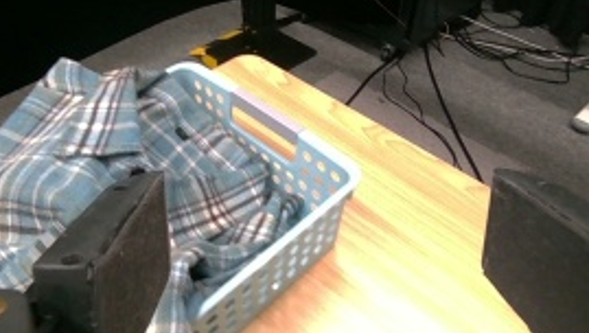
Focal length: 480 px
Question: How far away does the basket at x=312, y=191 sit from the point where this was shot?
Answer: 39.3 centimetres.

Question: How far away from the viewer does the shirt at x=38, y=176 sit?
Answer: 29.3 centimetres.

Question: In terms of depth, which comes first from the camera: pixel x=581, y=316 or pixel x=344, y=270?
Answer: Pixel x=581, y=316.

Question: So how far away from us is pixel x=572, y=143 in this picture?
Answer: 149.6 centimetres.

